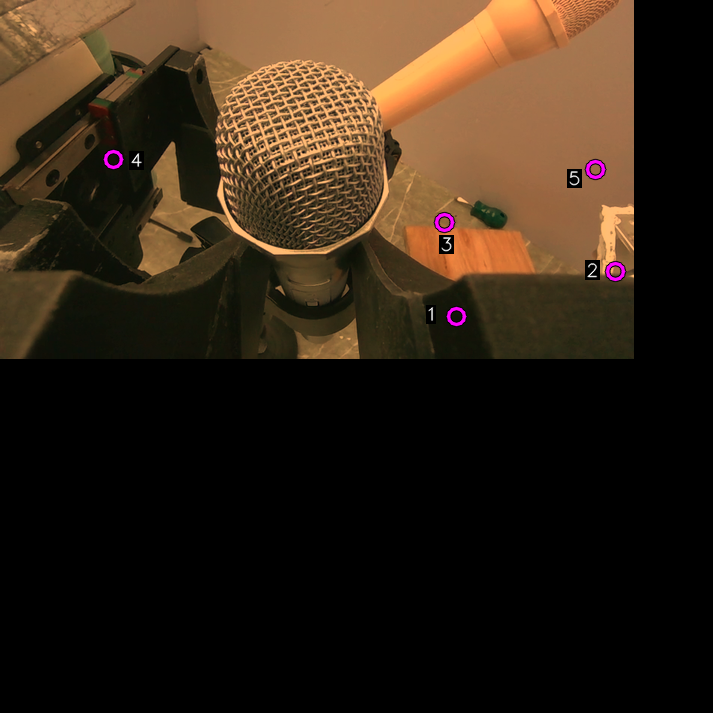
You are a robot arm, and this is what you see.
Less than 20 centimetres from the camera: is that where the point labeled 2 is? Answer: Nope
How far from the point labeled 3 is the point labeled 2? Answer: 29.6 centimetres
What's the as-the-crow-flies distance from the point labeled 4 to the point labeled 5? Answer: 57.7 centimetres
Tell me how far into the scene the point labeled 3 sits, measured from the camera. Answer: 58.5 centimetres
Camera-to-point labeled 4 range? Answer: 13.6 centimetres
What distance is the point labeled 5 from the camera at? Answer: 45.9 centimetres
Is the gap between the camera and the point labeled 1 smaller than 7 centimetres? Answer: Yep
